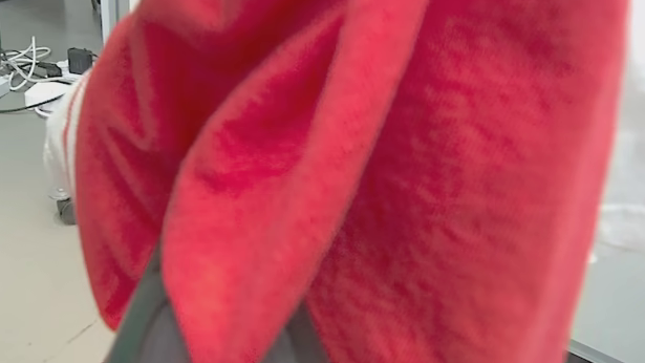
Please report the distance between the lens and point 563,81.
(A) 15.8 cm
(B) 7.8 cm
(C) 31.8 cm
B
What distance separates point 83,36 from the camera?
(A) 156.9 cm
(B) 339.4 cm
A
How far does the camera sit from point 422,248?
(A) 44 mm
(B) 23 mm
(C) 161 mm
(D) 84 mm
D
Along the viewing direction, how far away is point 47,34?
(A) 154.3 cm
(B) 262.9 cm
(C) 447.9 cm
A
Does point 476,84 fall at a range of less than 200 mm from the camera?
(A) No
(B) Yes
B
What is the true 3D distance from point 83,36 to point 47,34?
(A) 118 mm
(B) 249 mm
A
